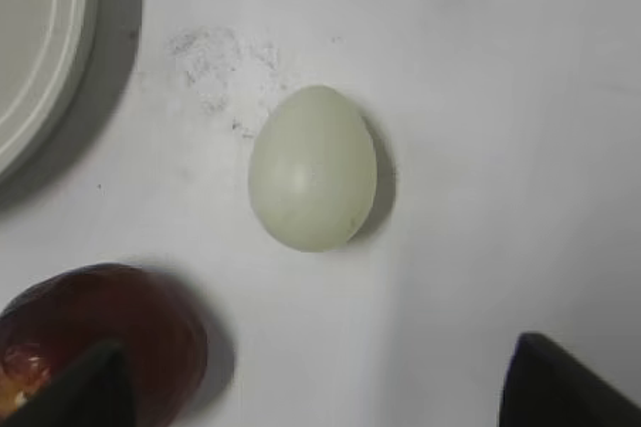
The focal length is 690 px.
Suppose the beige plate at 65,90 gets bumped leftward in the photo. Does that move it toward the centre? No.
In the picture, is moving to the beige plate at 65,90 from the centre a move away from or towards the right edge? Away from.
